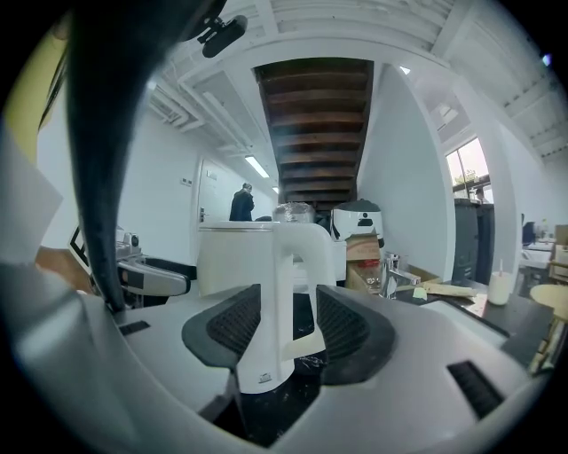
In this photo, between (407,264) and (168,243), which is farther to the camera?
(168,243)

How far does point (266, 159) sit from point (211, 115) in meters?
1.739

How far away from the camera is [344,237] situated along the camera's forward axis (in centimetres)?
110.2

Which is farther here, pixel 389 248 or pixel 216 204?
pixel 216 204

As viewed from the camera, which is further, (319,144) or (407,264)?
(319,144)

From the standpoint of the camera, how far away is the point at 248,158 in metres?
2.720

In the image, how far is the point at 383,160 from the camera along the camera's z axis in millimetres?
1250

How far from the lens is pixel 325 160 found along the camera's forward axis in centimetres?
182.2

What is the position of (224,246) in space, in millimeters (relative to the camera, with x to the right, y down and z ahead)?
(-64, 22, 132)

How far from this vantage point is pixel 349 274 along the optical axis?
3.330 ft

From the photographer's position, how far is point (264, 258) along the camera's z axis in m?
0.133

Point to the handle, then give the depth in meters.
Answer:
[325,266], 0.129 meters

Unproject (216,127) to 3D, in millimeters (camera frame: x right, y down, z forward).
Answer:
(-1185, -1652, 1820)

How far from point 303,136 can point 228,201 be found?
209.2 centimetres

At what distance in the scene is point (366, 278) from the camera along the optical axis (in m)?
0.880

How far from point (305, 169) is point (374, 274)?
181.0 cm

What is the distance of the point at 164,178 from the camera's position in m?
1.450

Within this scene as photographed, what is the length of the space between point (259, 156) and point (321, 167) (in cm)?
165.3
